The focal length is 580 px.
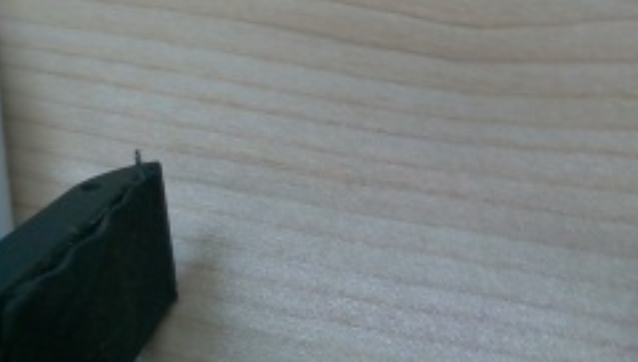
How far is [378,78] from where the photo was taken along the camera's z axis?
0.371 ft

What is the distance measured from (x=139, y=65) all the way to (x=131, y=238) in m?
0.054

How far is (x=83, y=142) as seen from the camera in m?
0.115

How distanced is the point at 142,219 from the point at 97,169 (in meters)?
0.038

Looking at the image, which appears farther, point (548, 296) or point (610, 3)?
point (610, 3)

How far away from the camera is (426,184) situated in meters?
0.103

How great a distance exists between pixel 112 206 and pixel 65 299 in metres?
0.013

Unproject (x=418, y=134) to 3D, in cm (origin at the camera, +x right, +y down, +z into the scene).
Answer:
(1.9, -0.9, 10.7)

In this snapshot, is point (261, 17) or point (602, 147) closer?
point (602, 147)

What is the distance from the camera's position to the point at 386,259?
9.9 cm

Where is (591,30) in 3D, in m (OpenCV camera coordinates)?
(0.056, -0.031, 0.112)

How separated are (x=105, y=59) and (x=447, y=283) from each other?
0.266 feet

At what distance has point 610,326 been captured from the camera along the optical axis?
90 millimetres

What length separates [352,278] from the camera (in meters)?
0.098

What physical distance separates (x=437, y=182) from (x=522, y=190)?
0.050 ft

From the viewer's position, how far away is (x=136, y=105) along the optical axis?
0.117 meters

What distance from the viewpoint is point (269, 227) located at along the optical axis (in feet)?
0.340

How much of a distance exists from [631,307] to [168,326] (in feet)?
0.248

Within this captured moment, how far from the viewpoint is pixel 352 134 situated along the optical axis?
0.109m

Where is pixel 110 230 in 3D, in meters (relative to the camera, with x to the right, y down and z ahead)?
(-0.024, 0.006, 0.073)
